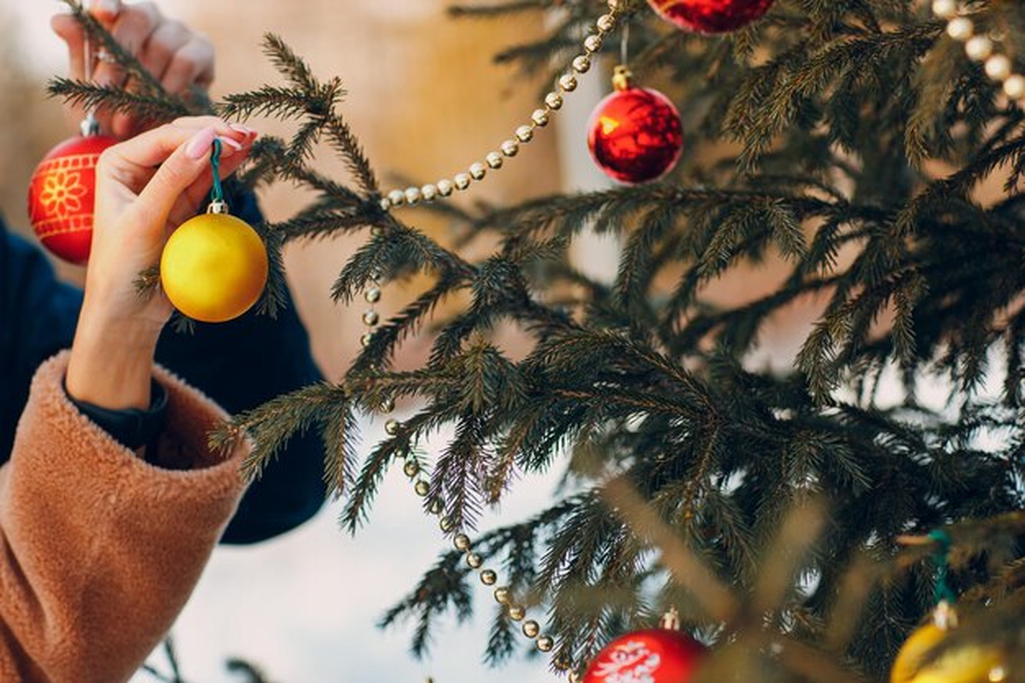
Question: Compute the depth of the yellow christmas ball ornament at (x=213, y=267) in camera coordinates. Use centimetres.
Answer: The depth is 90.8 centimetres.

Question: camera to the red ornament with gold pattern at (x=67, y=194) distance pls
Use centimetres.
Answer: Its depth is about 110.6 centimetres.

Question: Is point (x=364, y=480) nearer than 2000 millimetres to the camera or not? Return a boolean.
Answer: True

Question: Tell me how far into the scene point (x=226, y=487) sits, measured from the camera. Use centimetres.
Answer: About 109.1 centimetres from the camera.

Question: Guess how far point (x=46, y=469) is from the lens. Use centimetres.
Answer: Its depth is about 106.2 centimetres.

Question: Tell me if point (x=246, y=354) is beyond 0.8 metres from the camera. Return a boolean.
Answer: True

